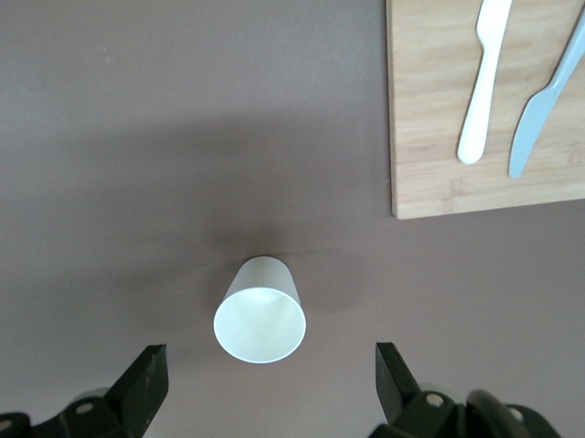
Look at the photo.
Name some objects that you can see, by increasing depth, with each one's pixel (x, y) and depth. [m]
1. white plastic knife: [493, 16], 0.279 m
2. wooden cutting board: [434, 52], 0.288 m
3. white cup: [249, 284], 0.293 m
4. light blue plastic knife: [537, 109], 0.304 m

